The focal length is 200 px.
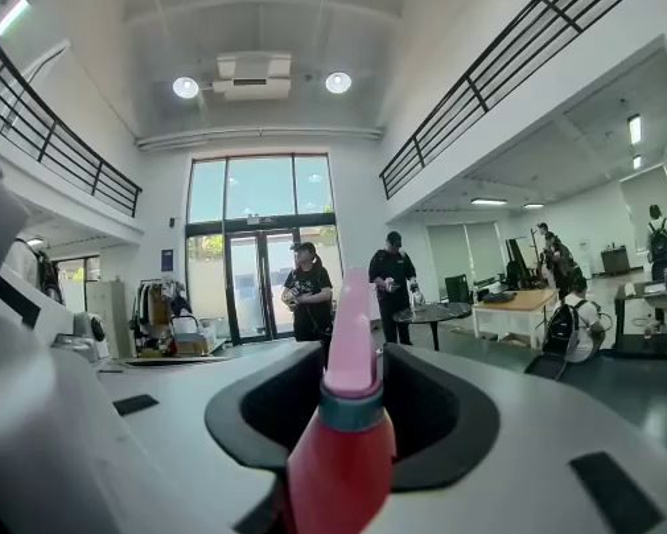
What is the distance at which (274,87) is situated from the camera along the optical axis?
2.681m

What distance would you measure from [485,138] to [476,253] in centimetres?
380.1

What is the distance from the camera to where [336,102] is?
11.843 feet

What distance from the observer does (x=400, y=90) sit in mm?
2667

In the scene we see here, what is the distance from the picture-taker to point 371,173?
12.929 feet

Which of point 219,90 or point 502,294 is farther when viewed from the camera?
point 219,90

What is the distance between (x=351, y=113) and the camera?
3719 millimetres

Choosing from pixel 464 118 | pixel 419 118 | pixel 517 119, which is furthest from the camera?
pixel 419 118

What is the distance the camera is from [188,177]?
3410 mm

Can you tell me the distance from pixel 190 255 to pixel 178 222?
0.666 metres

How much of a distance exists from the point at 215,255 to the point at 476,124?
14.840 ft

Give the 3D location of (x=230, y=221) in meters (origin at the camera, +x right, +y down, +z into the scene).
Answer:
(-2.022, -0.847, 3.675)

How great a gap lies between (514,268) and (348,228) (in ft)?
16.231

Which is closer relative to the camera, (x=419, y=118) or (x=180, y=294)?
(x=419, y=118)

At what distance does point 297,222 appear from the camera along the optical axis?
3.864m

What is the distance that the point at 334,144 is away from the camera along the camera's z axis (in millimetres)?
3881

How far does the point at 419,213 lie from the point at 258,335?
13.688 feet

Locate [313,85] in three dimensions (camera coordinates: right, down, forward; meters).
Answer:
(-0.520, -3.619, 3.107)

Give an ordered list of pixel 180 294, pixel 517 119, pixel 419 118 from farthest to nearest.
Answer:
pixel 180 294 → pixel 419 118 → pixel 517 119

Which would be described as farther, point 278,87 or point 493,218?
point 493,218

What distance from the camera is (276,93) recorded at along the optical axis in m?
2.815

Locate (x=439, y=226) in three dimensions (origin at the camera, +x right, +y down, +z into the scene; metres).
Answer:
(2.504, -0.936, 4.257)

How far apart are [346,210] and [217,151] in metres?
2.988
